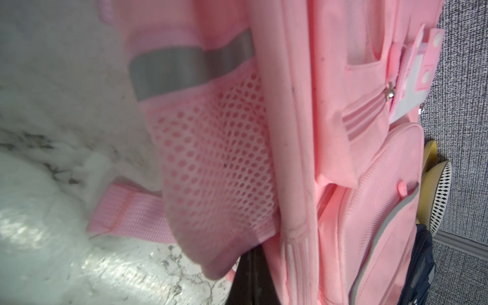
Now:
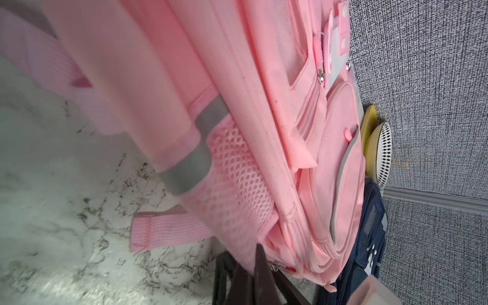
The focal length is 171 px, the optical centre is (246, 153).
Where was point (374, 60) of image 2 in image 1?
[447, 93]
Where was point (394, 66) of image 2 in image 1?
[473, 102]
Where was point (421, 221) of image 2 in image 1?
[474, 279]
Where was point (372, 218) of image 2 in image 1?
[420, 273]
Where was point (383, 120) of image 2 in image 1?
[445, 158]
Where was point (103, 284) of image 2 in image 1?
out of view
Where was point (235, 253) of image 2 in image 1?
moved
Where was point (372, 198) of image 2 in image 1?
[425, 250]
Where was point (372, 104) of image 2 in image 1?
[434, 139]
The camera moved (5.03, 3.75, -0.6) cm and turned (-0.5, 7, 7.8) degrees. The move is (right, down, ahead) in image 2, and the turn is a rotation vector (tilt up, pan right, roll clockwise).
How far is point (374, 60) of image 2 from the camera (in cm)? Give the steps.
Match in image 1: (447, 93)
Lens distortion: small, but non-square pixels can throw off triangulation
Depth by eye ≈ 43.9 cm
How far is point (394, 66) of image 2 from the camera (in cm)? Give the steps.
Match in image 1: (473, 102)
Lens distortion: small
With the camera's turn undone = (473, 102) rotated by (0.5, -7, -7.8) degrees = (416, 82)
Disparity in x = 416 - 394 = 22 px
Pixels from centre = 416 - 246 = 170 px
Depth = (focal length × move right - pixels from centre × move ahead) / disparity = (171 × 5.03 - 170 × (-0.6)) / 22 = (860.13 - (-102)) / 22 = 962.13 / 22 = 43.7 cm
